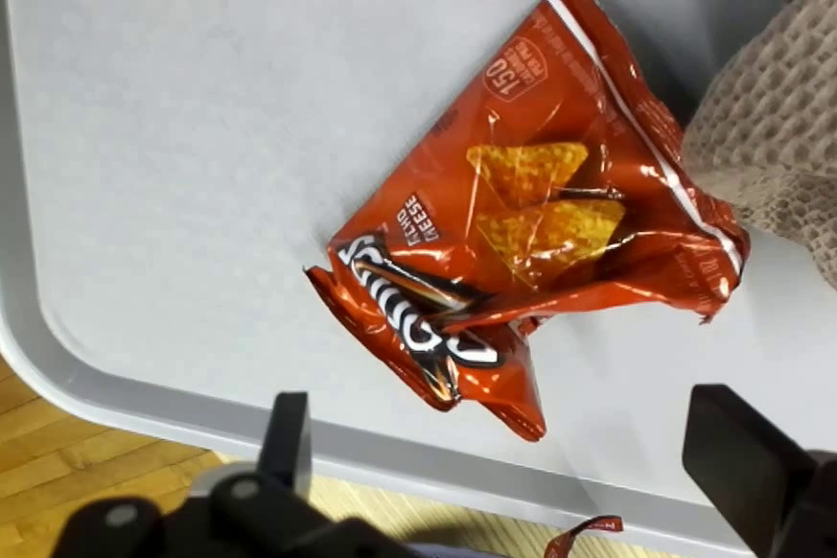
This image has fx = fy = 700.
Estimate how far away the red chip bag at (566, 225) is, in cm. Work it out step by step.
Actual size ≈ 12.1 cm
Endpoints: (417, 392), (668, 113)
Apparent size = sqrt((668 - 417)^2 + (392 - 113)^2) = 375 px
Distance = focal length * actual size / apparent size = 700 * 12.1 / 375 = 22.6 cm
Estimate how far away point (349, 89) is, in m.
0.259
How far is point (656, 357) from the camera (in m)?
0.292
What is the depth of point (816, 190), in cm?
20.2
